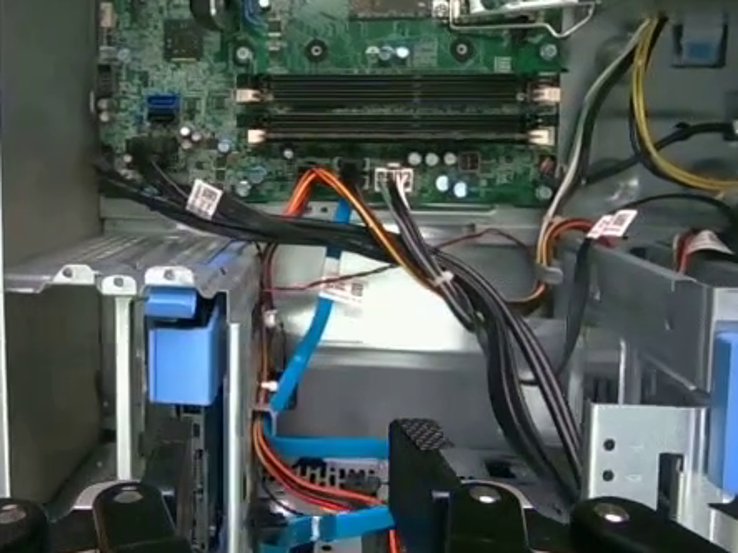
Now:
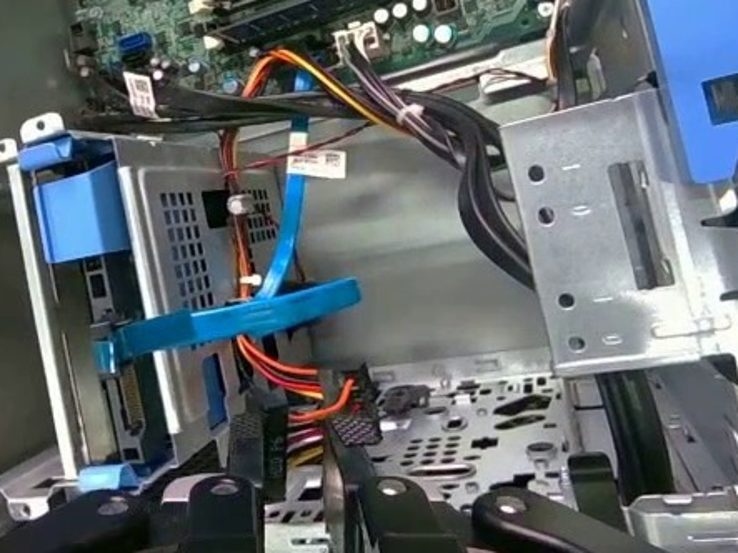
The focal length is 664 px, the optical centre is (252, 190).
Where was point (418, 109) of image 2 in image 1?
[450, 276]
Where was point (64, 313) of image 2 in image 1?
[145, 439]
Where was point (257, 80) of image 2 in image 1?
[301, 198]
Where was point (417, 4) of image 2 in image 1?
[447, 158]
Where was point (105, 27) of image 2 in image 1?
[131, 73]
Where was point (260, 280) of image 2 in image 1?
[276, 386]
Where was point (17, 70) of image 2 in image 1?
[59, 124]
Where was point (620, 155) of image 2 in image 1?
[670, 447]
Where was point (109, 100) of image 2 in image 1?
[160, 187]
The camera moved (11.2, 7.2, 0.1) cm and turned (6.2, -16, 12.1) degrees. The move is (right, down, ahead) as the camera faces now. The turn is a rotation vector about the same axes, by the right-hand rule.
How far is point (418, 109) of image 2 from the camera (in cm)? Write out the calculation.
Match in image 1: (450, 276)
Lens distortion: small
Corrected for the turn = (450, 276) rotated by (-6.2, 16, -12.1) degrees = (707, 295)
Shift in x = 707 - 418 = 289 px
Pixels from centre = 707 - 252 = 455 px
Depth = (focal length * move right - pixels from centre * move ahead) / shift = (664 * 11.2 - 455 * 0.1) / 289 = (7436.8 - 45.5) / 289 = 7391.3 / 289 = 25.6 cm
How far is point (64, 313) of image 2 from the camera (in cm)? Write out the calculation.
Match in image 1: (145, 439)
Lens distortion: small
Corrected for the turn = (145, 439) rotated by (-6.2, 16, -12.1) degrees = (396, 524)
Shift in x = 396 - 64 = 332 px
Pixels from centre = 396 - 252 = 144 px
Depth = (focal length * move right - pixels from centre * move ahead) / shift = (664 * 11.2 - 144 * 0.1) / 332 = (7436.8 - 14.4) / 332 = 7422.4 / 332 = 22.4 cm
